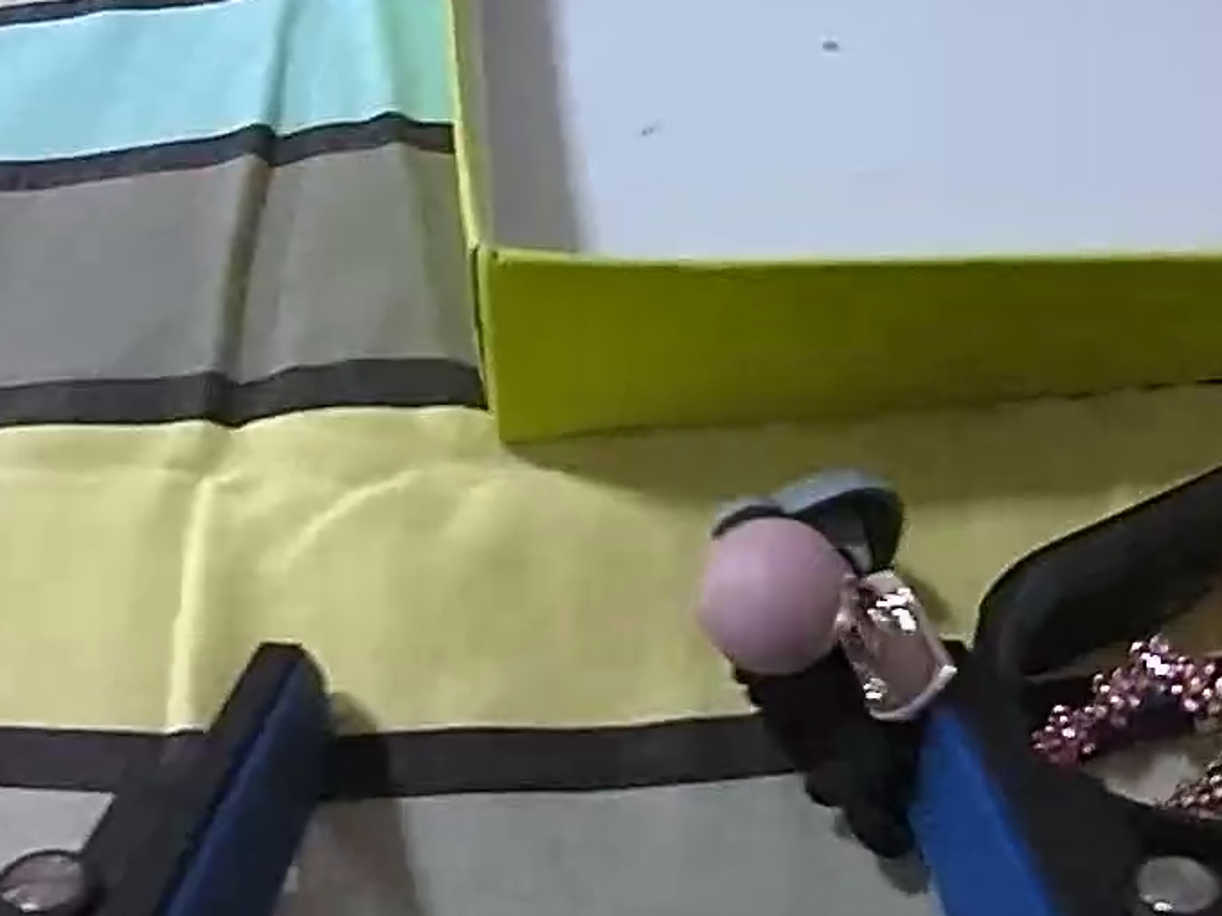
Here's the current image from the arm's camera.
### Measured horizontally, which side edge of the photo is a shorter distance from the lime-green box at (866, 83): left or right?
Right

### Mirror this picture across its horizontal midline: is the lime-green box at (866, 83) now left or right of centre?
Right

